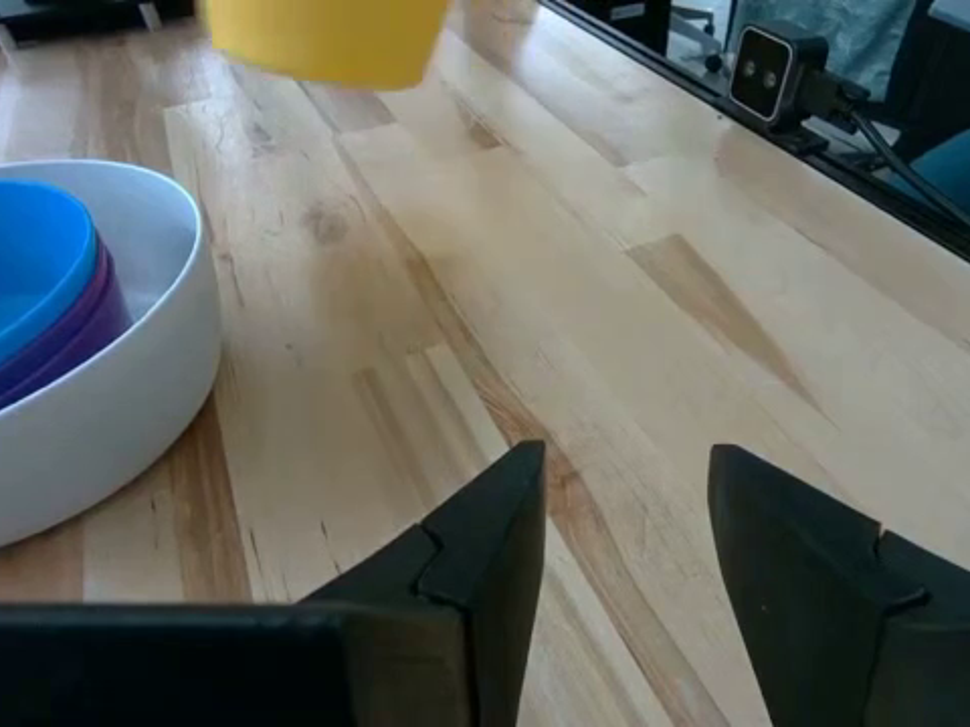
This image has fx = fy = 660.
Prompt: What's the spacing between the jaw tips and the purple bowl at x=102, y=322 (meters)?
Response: approximately 0.193 metres

